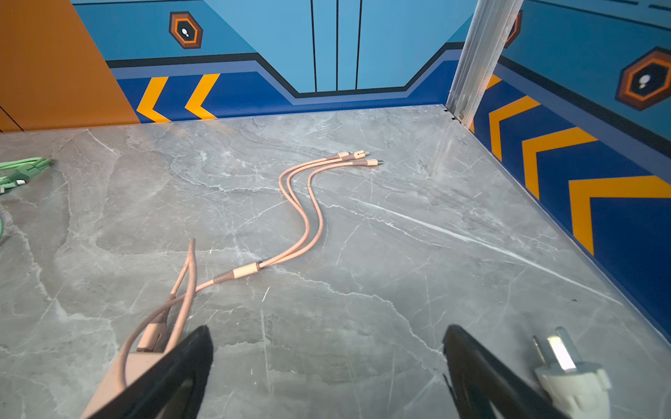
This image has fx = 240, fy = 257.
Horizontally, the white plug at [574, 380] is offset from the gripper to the right.
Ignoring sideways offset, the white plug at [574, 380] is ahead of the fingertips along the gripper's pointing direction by 0.6in.
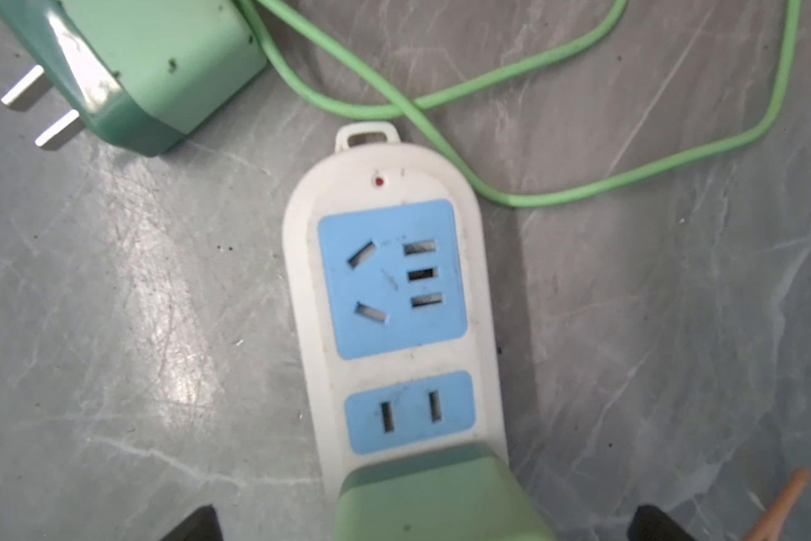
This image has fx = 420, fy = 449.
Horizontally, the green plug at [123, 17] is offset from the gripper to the left.
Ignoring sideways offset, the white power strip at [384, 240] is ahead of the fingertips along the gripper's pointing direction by 1.5in.
